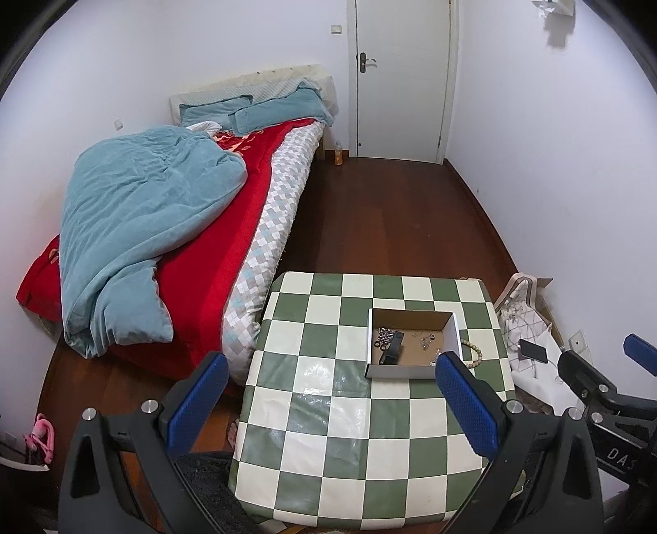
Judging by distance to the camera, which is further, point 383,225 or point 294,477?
point 383,225

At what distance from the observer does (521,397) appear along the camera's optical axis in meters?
0.660

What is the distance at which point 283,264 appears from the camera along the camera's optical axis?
1.304m

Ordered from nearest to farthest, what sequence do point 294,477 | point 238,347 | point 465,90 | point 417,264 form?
point 294,477 < point 238,347 < point 417,264 < point 465,90

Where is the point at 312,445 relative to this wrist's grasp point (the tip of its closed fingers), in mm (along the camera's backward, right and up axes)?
(-252, -32, -265)

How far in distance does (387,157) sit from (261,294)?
82.91 inches

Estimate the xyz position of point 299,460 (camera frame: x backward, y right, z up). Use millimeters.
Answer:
(-363, -57, -323)

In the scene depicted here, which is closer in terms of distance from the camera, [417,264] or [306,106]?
[417,264]

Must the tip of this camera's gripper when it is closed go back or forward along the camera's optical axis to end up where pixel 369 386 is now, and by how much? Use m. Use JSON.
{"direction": "forward", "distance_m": 0.327}

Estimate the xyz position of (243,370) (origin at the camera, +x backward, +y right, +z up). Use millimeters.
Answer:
(-564, -213, -224)

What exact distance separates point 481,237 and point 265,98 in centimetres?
202.9

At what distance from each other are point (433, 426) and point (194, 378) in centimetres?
46.1

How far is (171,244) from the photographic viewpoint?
607 mm

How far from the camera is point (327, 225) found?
1.516 meters

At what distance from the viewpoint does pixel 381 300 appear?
1.947ft

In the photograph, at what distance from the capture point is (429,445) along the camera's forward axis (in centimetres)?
36.8

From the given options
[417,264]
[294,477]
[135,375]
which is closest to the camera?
[294,477]

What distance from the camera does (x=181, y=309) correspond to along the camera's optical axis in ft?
1.703

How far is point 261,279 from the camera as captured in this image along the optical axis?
66.4 centimetres

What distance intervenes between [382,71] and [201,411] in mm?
2366

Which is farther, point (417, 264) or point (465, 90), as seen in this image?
point (465, 90)

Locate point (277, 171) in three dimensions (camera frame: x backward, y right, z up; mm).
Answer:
(-1021, -235, 474)

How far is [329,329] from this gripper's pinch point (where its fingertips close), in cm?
42.4

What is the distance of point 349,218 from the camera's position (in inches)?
61.41

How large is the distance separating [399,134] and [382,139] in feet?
0.576

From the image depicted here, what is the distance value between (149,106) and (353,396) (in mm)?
2795

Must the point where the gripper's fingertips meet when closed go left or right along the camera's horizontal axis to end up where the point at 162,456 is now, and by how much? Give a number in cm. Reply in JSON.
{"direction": "left", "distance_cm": 4.7}
